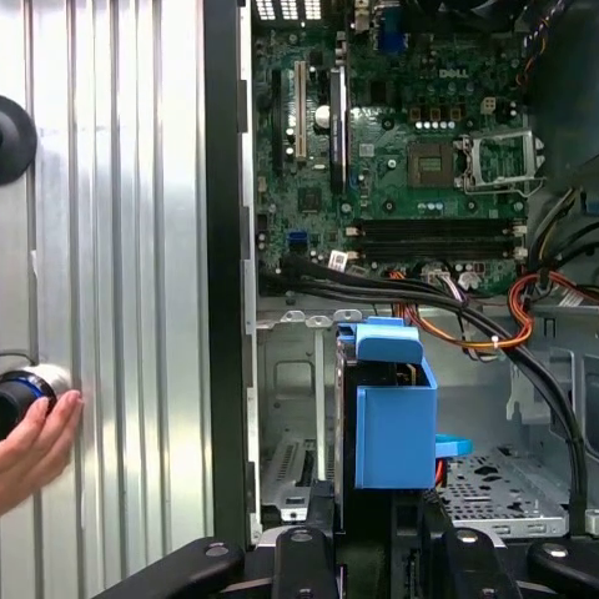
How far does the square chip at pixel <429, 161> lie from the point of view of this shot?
I'd say 17.5 in.
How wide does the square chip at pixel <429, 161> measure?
That'd be about 1.6 in.
